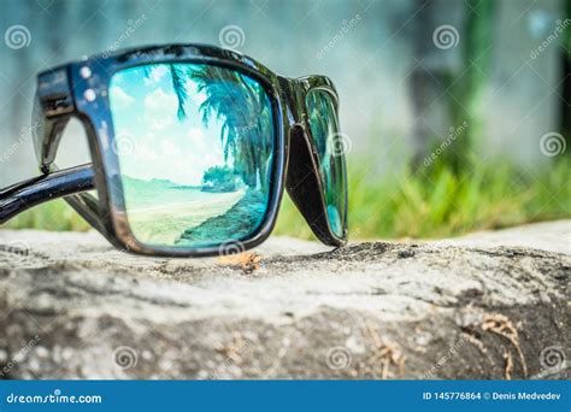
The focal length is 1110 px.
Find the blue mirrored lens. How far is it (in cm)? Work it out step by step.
Position in the image: (193, 153)
Opposite edges: (171, 64), (215, 245)
Size in pixels = √((215 − 171)² + (245 − 64)²) = 186 px
Real size ≈ 4.3 cm
Depth = focal length × real size / size in pixels = 1110 × 4.3 / 186 = 25.7 cm
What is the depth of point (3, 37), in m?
0.30
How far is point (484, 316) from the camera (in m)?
0.24
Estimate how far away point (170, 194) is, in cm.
25.4
